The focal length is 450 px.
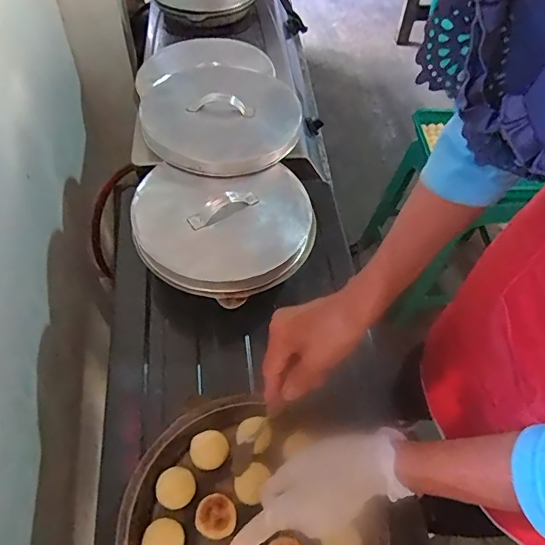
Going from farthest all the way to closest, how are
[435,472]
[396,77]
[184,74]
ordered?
[396,77], [184,74], [435,472]

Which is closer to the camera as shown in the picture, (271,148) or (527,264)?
(527,264)

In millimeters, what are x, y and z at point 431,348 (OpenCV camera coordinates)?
(279, 133, 788)

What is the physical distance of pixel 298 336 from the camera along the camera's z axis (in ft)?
1.310

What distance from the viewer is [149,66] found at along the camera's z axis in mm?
859

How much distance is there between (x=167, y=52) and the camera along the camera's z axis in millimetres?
882

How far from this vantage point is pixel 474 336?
630mm

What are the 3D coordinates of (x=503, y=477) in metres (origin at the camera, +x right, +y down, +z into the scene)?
(0.171, 0.152, 0.331)

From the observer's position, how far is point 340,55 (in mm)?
2069

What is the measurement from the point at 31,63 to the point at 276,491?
1.084 metres

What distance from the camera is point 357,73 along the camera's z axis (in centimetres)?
194.4

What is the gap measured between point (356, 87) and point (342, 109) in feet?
0.401

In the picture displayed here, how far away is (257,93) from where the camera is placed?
769 millimetres

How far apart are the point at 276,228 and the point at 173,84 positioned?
33.4 cm

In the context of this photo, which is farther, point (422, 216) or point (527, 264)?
point (527, 264)

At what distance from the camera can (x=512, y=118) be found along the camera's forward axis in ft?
0.929

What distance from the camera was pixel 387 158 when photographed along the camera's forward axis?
1701 mm

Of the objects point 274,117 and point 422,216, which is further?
point 274,117

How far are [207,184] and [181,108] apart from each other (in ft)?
0.492

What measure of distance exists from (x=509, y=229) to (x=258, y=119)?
1.362ft

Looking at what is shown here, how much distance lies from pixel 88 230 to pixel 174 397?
59.1 centimetres

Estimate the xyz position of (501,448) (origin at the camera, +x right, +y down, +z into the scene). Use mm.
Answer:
(176, 135, 342)

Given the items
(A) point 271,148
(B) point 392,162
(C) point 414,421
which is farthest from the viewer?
(B) point 392,162
